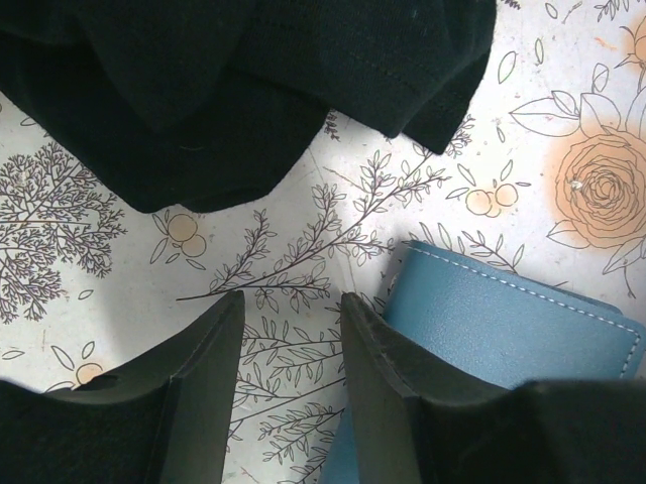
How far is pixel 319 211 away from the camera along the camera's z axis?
15.3 cm

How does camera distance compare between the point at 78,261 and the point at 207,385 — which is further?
the point at 78,261

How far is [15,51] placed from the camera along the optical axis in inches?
3.99

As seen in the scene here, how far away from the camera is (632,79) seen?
0.533ft

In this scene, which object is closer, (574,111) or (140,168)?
(140,168)

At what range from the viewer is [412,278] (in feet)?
0.45

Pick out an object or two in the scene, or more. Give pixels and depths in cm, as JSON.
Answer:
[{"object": "black cloth", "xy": [173, 91], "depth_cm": 7.9}]

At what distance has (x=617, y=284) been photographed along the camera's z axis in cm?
16.2

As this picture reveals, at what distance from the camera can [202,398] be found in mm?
83

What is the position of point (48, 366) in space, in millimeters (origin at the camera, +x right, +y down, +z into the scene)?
(-96, 43, 145)

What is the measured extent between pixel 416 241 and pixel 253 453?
0.306 feet

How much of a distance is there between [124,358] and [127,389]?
9.1 cm

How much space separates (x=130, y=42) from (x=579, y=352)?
0.14 metres

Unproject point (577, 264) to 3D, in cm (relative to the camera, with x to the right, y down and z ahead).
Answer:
(9.2, 0.8, 16.1)

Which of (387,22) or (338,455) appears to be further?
(338,455)

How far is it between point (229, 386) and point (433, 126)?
0.351 ft

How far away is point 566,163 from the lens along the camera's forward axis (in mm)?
160

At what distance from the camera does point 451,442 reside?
0.162 feet
